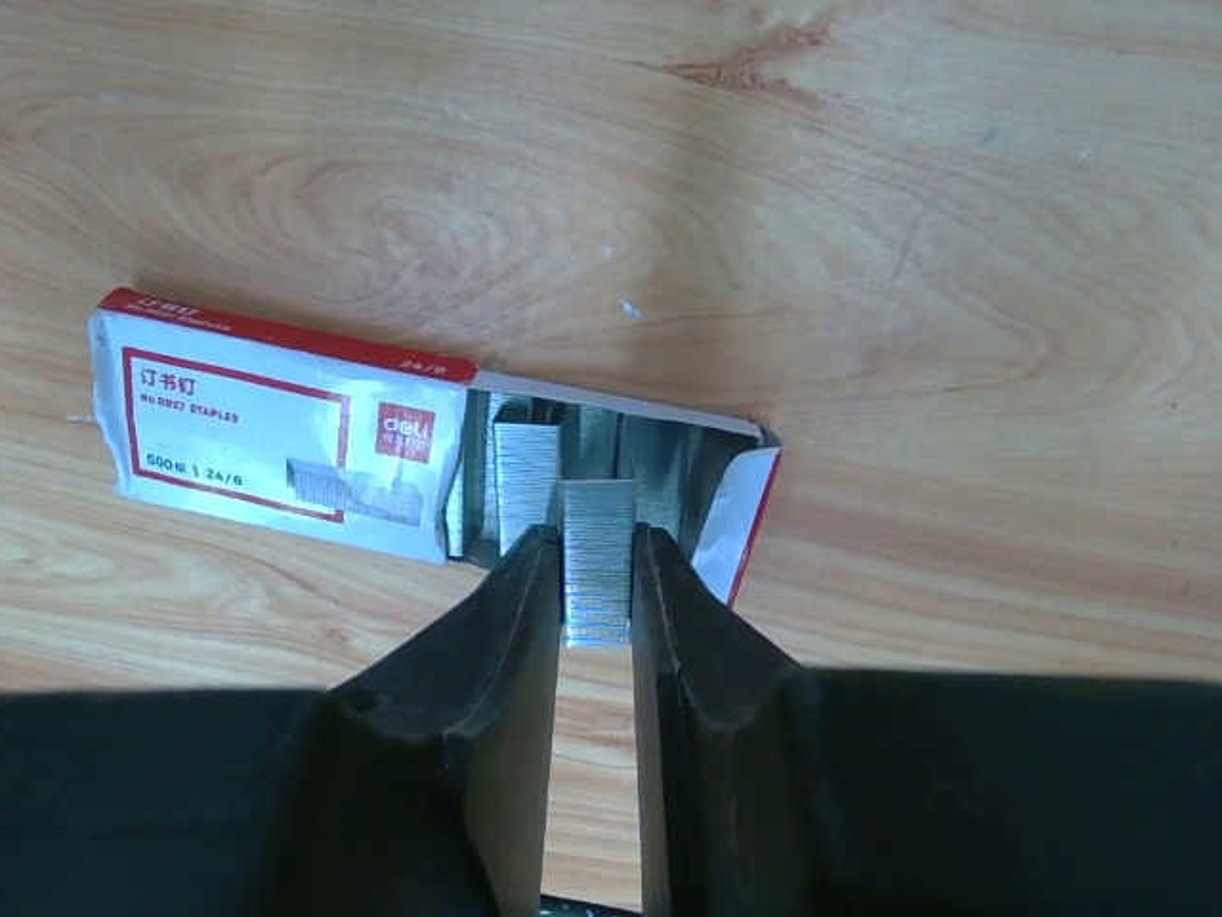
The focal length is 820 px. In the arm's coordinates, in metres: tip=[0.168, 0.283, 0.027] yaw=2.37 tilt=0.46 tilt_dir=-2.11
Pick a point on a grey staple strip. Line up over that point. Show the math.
Grey staple strip: at (526, 440)
Going straight down, the gripper lands at: (573, 511)
Gap right in the picture ~ -0.006 m
Gap up in the picture ~ 0.019 m
Picture right, in the arm's axes = (cos(yaw), sin(yaw)) = (cos(2.37), sin(2.37)) = (-0.717, 0.697)
Picture up, in the arm's axes = (-sin(yaw), cos(yaw)) = (-0.697, -0.717)
Move = gap right * picture right + gap up * picture up = -0.006 * (-0.717, 0.697) + 0.019 * (-0.697, -0.717) = (-0.009, -0.018) m
New position = tip + move = (0.168, 0.283) + (-0.009, -0.018) = (0.159, 0.265) m
Length of the move = sqrt((-0.009)**2 + (-0.018)**2) = 0.02012 m
Already lined up (within 0.02 m)? 0.02012 >= 0.02, so no
